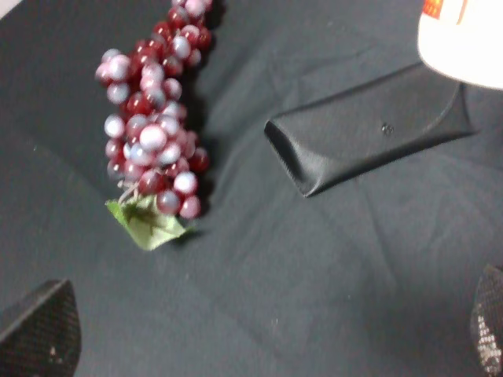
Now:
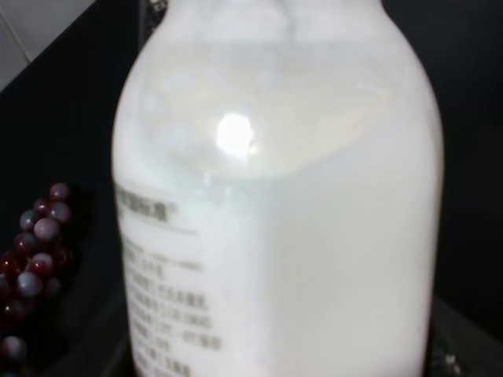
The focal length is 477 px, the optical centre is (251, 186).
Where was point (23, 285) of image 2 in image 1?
[178, 46]
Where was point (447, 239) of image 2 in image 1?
out of view
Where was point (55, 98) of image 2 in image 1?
out of view
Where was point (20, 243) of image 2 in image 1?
[174, 14]
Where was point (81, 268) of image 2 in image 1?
[217, 47]
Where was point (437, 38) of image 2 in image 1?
out of view
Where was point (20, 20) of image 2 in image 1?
out of view
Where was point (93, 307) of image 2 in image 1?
[227, 78]
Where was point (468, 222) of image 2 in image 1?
out of view
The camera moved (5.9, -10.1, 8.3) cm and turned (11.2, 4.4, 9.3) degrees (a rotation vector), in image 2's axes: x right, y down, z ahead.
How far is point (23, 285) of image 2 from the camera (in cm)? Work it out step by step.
Match in image 1: (178, 46)
Lens distortion: small
Corrected for the turn = (178, 46) rotated by (-11.2, -4.4, -9.3) degrees = (129, 157)
Shift in y = 157 - 285 = -128 px
Pixels from centre = 157 - 186 = -29 px
Depth = (focal length * move down - pixels from centre * move ahead) / shift = (477 * (-10.1) - (-29) * 8.3) / (-128) = (-4817.7 - (-240.7)) / (-128) = -4577 / (-128) = 35.8 cm
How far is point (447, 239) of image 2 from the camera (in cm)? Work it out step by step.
Match in image 1: out of view, so can't triangulate
Estimated depth ≈ 36.7 cm
